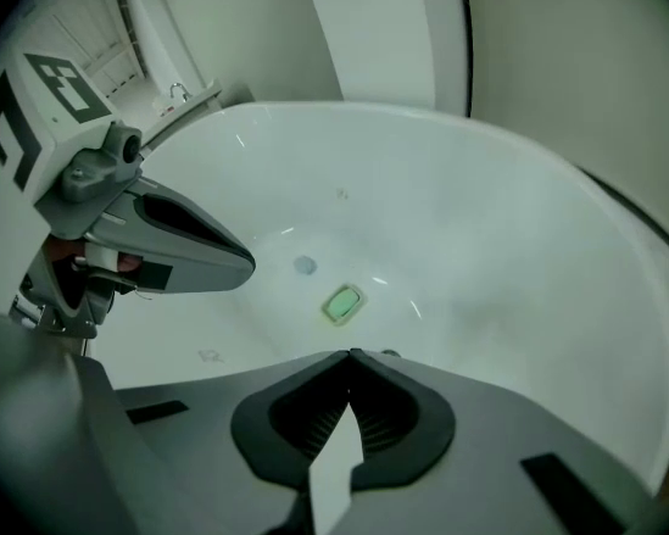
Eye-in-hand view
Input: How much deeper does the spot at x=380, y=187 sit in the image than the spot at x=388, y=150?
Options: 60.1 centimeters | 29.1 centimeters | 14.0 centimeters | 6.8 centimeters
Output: 6.8 centimeters
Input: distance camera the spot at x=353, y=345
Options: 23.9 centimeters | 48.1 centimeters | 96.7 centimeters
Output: 48.1 centimeters
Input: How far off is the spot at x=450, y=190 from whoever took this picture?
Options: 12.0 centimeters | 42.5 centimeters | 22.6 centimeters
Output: 22.6 centimeters
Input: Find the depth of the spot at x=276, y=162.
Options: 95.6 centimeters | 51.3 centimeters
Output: 51.3 centimeters
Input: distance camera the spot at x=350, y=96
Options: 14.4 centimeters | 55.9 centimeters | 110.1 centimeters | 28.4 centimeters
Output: 28.4 centimeters
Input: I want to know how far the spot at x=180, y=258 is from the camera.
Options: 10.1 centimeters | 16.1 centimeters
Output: 10.1 centimeters
